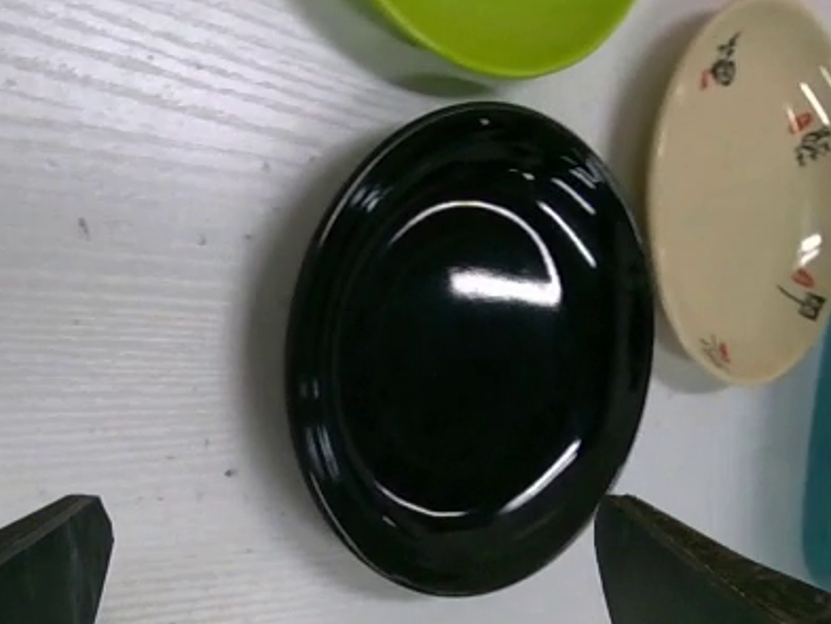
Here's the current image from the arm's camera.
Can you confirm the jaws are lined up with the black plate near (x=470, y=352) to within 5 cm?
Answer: no
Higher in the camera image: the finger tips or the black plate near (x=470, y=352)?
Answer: In the camera image, the black plate near (x=470, y=352) appears higher than the finger tips.
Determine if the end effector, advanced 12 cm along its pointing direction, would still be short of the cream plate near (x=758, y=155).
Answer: yes
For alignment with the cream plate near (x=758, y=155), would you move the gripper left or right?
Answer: That's right.
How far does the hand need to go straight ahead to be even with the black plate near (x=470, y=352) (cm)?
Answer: 10.2 cm from the fingertips.
